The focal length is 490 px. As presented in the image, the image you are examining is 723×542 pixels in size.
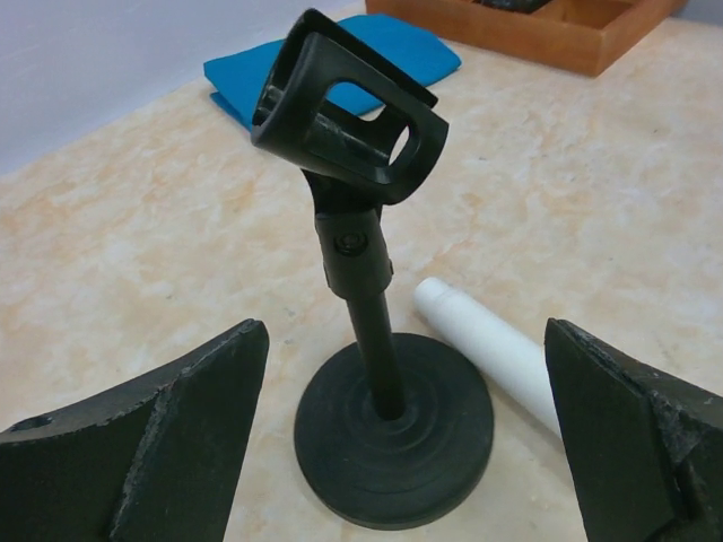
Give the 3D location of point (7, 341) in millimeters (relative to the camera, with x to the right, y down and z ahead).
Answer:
(-256, 51, 375)

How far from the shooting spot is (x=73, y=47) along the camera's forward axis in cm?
56.7

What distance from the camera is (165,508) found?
9.0cm

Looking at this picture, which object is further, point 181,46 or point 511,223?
point 181,46

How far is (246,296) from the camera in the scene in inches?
14.46

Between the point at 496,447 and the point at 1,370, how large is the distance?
337 millimetres

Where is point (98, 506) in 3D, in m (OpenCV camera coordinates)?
(-0.036, 0.033, 0.071)

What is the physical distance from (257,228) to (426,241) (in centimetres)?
14.4

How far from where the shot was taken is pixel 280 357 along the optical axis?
325 millimetres

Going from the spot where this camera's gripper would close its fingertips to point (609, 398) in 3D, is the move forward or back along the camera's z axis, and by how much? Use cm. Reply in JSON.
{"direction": "back", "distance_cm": 4.8}

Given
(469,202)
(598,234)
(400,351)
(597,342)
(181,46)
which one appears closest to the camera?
(597,342)

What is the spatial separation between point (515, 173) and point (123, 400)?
15.19 inches

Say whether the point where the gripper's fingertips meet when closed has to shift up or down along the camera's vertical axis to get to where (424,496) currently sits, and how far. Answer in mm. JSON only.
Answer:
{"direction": "down", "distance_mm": 93}

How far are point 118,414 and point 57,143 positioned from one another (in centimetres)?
62.4

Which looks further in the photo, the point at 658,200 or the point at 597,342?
the point at 658,200

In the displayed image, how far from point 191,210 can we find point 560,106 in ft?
1.21

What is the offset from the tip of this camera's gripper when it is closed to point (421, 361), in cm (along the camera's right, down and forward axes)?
(2.3, 3.5, 14.0)

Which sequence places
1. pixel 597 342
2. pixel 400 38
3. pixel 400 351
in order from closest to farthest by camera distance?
pixel 597 342 < pixel 400 351 < pixel 400 38

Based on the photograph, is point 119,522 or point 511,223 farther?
point 511,223

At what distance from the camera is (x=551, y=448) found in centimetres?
25.5

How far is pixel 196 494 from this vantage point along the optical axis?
0.10 m

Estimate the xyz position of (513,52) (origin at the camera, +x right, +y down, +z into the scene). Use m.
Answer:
(0.178, -0.255, 0.553)

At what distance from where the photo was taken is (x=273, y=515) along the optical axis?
258 mm

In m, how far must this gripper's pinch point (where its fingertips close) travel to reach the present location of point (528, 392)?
0.14

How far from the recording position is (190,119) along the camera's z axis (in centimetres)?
56.7

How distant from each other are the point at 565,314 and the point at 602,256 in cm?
6.2

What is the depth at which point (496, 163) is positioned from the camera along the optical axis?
1.408 feet
